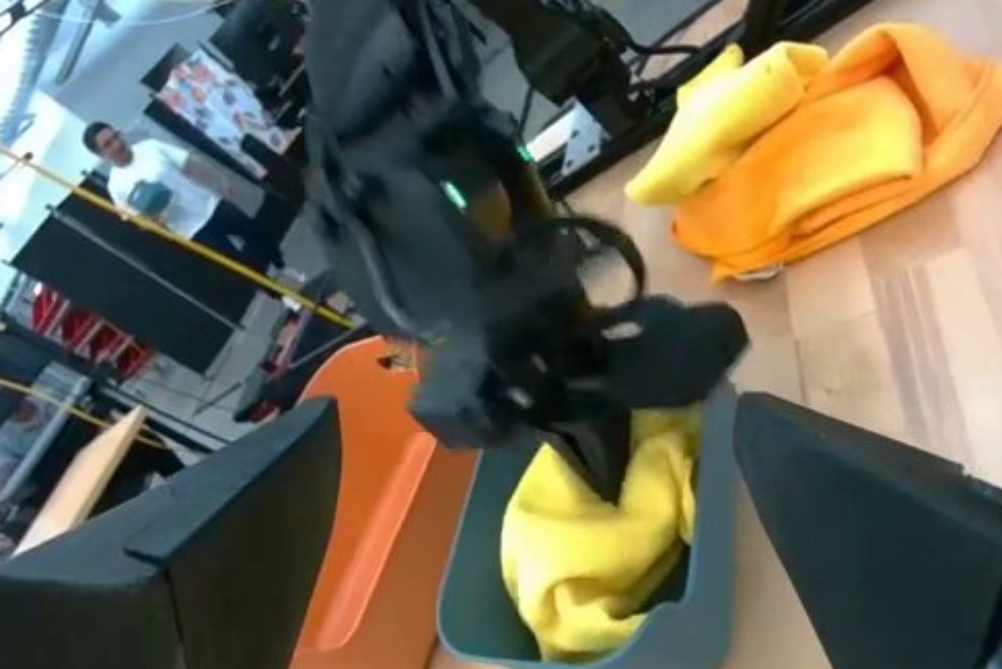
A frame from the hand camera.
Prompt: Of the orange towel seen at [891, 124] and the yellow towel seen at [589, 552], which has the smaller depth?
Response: The yellow towel.

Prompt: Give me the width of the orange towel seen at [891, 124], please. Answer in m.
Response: Just about 0.095 m.

